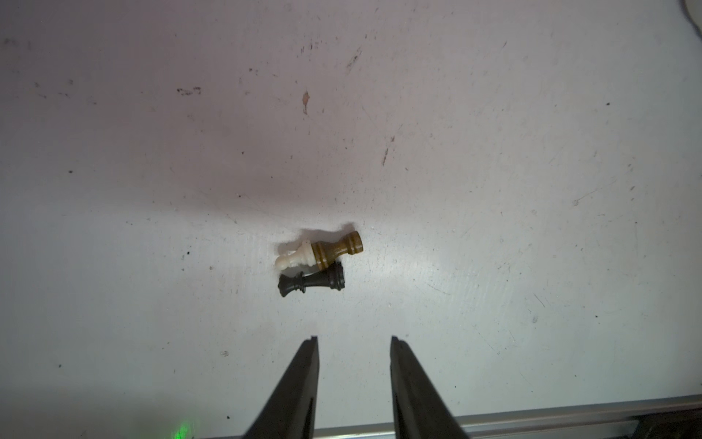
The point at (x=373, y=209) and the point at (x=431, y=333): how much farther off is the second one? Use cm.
3.6
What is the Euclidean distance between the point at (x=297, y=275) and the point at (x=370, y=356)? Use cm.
9.1
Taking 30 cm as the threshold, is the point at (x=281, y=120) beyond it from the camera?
no
